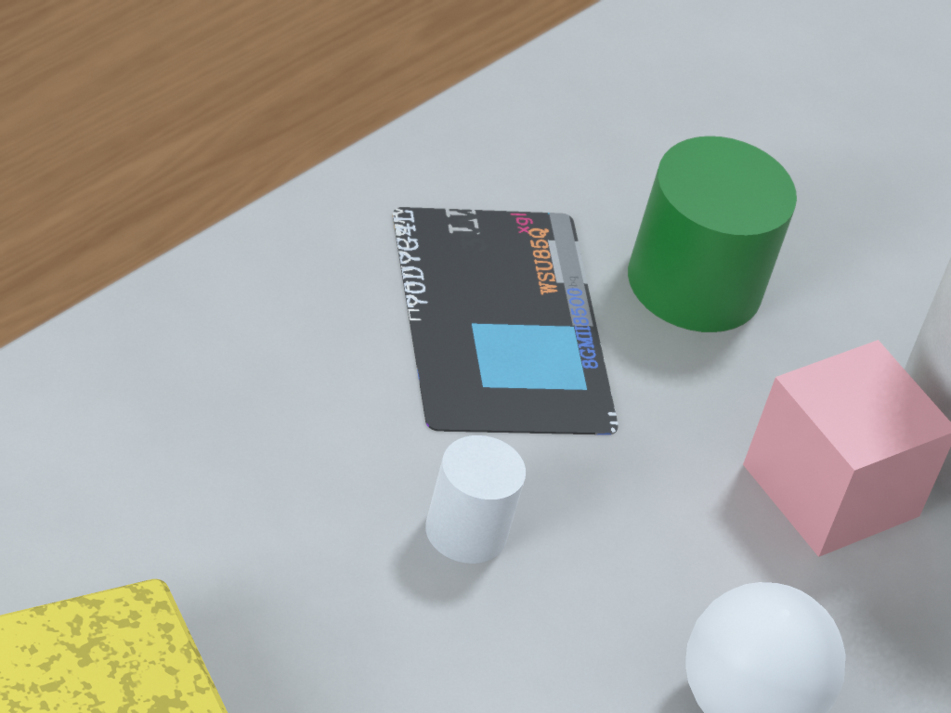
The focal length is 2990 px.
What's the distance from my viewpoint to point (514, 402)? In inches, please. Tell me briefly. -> About 32.3 inches from the camera.
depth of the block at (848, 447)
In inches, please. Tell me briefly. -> About 30.8 inches from the camera.
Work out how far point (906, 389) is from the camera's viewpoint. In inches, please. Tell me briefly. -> About 31.5 inches from the camera.
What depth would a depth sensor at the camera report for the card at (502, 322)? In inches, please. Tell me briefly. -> The depth is 33.1 inches.
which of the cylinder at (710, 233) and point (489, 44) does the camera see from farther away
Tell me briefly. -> The farther one is point (489, 44).
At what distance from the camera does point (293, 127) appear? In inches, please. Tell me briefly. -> I'd estimate 87.3 inches.
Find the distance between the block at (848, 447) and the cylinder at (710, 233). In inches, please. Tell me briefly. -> I'd say 3.1 inches.
